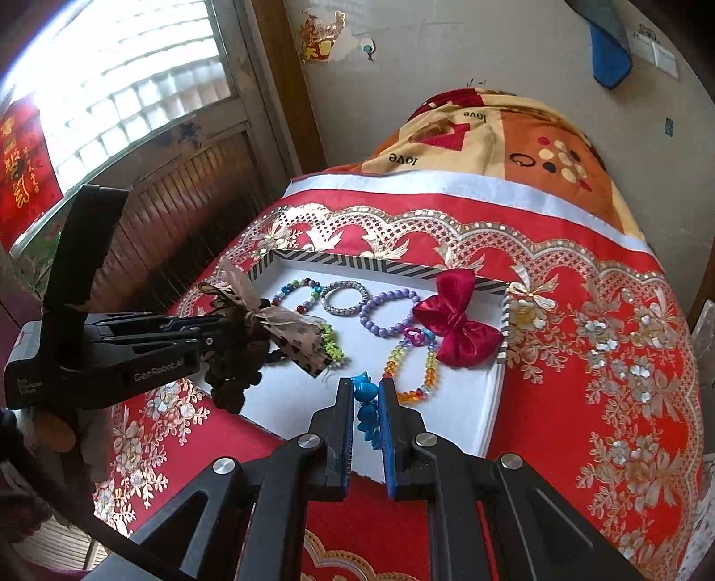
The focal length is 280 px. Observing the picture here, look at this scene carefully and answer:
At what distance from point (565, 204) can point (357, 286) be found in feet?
1.122

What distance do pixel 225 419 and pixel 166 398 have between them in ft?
0.373

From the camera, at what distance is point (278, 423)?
0.247 m

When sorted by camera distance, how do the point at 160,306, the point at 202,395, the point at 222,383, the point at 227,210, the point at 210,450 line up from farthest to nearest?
the point at 227,210
the point at 160,306
the point at 202,395
the point at 210,450
the point at 222,383

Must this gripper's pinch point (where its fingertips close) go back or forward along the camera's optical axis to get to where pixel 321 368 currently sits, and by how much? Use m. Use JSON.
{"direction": "forward", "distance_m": 0.075}

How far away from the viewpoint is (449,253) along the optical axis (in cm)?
35.1

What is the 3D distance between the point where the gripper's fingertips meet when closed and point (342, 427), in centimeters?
4.3

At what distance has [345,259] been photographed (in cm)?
34.7

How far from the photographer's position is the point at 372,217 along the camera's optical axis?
1.345 ft

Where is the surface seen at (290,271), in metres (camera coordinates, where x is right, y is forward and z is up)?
(-0.103, 0.398, 0.069)

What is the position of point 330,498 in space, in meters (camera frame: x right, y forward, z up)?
(-0.008, 0.066, -0.051)

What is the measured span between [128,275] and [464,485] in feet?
2.056

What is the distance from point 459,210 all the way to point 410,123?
338 millimetres

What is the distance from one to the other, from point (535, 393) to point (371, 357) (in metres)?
0.171

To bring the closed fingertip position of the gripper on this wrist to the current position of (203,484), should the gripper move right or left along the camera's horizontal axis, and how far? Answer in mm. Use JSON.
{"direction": "left", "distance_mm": 43}

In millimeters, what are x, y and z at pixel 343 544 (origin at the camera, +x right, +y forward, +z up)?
(-13, 165, -181)

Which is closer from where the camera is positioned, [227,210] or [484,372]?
[484,372]

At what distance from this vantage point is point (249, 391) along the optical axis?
10.83 inches

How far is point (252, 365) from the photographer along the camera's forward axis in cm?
20.0

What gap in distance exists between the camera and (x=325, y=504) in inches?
7.43

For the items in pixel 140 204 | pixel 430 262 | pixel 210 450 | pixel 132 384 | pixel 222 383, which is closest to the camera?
pixel 132 384

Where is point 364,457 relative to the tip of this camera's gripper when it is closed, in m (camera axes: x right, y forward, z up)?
(0.003, 0.084, -0.083)

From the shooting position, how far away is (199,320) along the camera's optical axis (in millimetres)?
183

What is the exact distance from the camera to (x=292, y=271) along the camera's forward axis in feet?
1.303

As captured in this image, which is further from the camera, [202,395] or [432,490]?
[202,395]

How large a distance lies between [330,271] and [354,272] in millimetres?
38

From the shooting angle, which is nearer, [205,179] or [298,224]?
[298,224]
